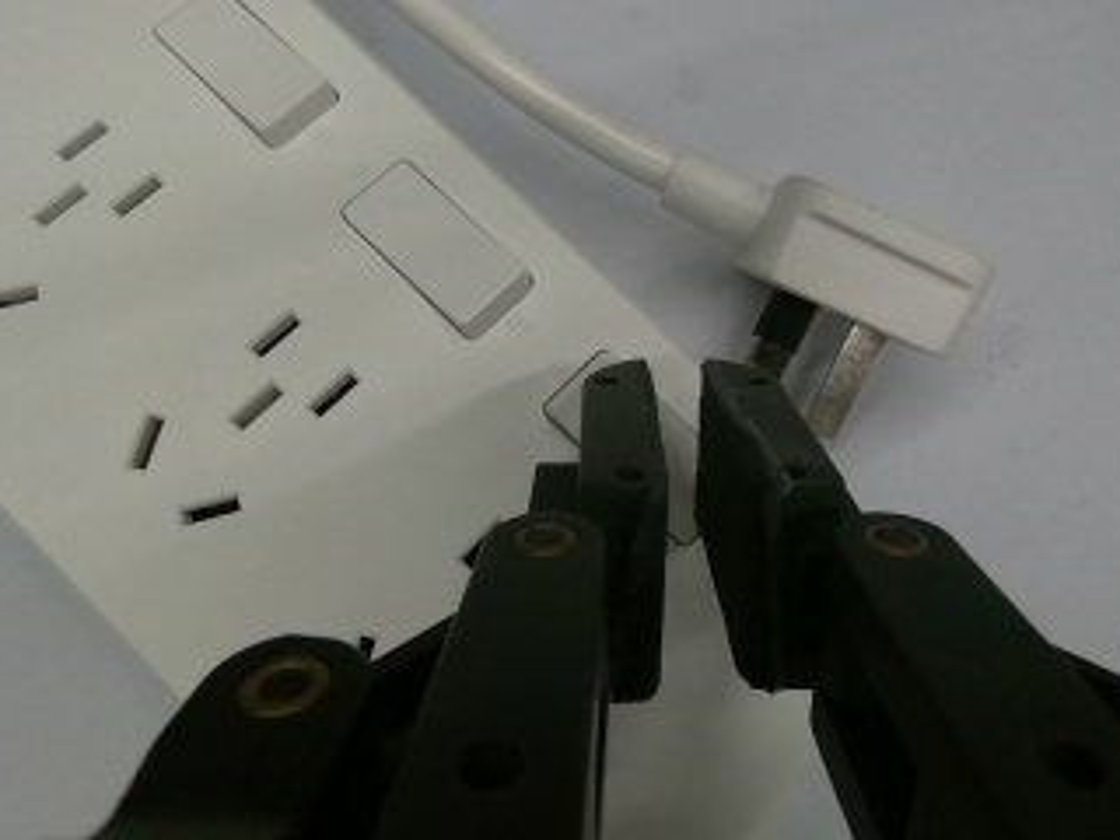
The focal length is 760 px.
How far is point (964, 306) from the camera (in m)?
0.113
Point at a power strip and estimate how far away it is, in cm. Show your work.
Position in the image: (222, 376)
Edge pixels: (7, 508), (413, 102)
Span in pixels = √((413 - 7)² + (508 - 102)²) = 574 px
Physical span ≈ 8.4 cm
Distance = focal length · physical span / span in pixels = 760 · 8.4 / 574 = 11.1 cm
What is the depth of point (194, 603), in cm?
10.3
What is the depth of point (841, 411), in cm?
13.1
